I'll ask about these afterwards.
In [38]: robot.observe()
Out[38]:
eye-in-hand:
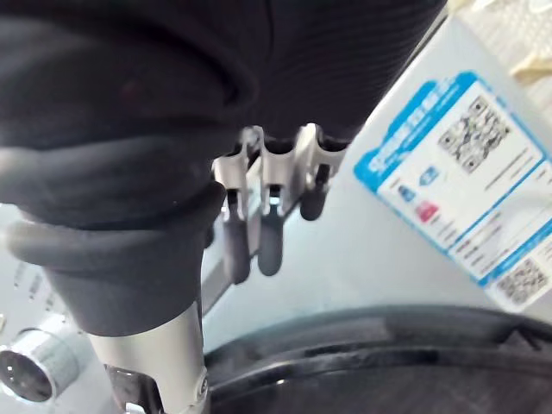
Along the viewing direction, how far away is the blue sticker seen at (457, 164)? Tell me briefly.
Estimated at 6 inches.
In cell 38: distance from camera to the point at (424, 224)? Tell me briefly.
Around 6 inches.
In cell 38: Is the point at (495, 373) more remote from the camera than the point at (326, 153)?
Yes.
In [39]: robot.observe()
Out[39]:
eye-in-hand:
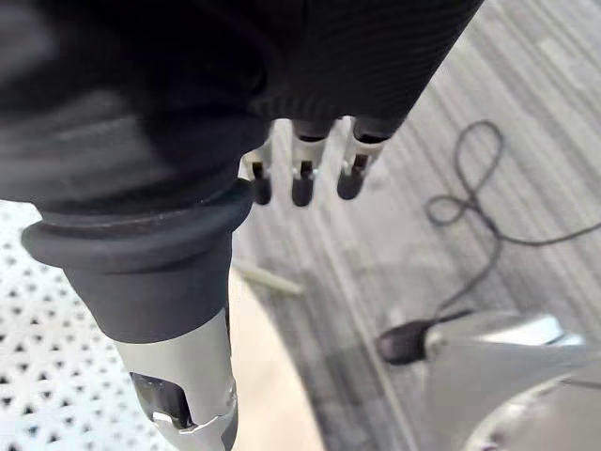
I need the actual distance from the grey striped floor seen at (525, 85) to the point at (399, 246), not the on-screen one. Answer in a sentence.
They're about 17 inches apart.
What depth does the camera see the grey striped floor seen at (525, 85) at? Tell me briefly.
Close to 24 inches.
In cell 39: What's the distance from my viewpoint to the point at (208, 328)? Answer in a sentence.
I'd estimate 3 inches.
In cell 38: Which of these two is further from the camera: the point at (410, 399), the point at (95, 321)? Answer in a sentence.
The point at (410, 399) is the more distant one.
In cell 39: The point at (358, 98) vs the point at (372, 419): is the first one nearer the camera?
Yes.
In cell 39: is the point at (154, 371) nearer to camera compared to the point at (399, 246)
Yes.
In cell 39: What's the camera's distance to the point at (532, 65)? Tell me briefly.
24 inches.
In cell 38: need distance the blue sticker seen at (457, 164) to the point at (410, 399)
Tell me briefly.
Straight line: 6 inches.
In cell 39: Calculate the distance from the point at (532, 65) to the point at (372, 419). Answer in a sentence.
That's roughly 32 inches.
